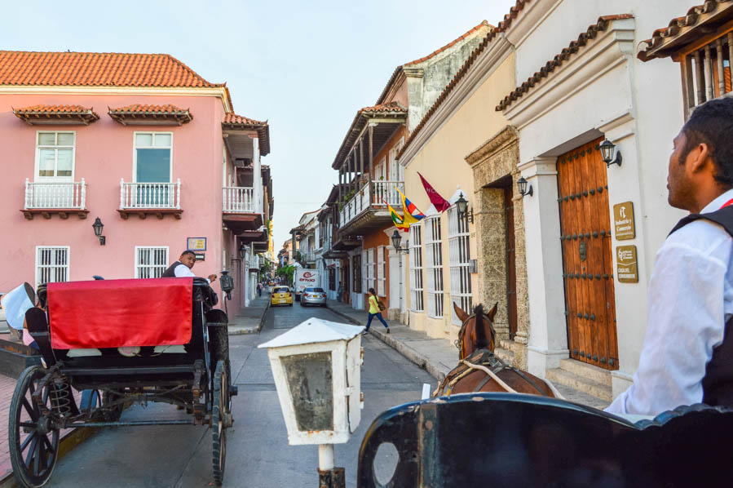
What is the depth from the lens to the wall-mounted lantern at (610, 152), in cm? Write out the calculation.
Opposite edges: (605, 138), (614, 164)
Actual size parallel to the image plane ≈ 29.4 cm
Size in pixels = √((614 − 605)² + (164 − 138)²) = 28 px
Focal length ≈ 510 px
Distance from the camera = focal length × actual size / size in pixels = 510 × 29.4 / 28 = 535.5 cm
